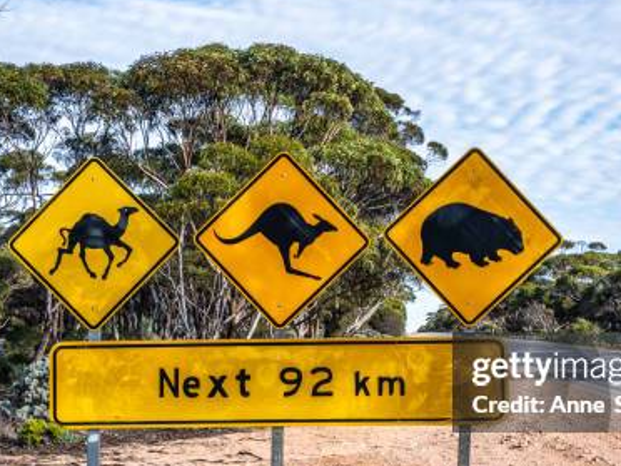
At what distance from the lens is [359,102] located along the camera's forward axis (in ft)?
88.2

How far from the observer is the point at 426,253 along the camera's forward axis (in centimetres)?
614

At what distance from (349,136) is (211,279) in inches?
207

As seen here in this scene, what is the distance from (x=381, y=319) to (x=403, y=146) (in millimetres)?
16228

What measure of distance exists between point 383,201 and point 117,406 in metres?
20.1

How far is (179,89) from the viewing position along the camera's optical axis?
74.7 ft

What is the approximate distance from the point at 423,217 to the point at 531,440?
6873 millimetres

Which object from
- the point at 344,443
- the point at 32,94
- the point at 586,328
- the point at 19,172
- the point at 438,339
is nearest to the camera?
the point at 438,339

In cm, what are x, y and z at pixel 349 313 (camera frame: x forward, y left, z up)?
(3426, -147, -299)

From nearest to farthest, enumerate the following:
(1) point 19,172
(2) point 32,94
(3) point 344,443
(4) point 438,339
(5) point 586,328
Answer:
(4) point 438,339 → (3) point 344,443 → (2) point 32,94 → (1) point 19,172 → (5) point 586,328

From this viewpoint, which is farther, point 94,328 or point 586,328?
point 586,328

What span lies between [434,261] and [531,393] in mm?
15448

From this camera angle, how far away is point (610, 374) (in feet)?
82.4

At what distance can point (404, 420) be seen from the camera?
234 inches

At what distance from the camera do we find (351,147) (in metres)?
22.6

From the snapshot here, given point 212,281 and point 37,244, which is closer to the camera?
point 37,244

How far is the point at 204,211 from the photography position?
60.6 feet

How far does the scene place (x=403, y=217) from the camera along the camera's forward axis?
20.2 feet

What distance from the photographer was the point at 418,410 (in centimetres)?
597

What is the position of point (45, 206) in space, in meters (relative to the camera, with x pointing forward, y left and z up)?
(6.06, 1.70, 0.17)

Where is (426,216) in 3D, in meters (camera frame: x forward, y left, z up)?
(6.22, -0.79, 0.11)

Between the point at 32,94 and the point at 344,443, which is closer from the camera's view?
the point at 344,443

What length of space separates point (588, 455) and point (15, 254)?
23.9ft
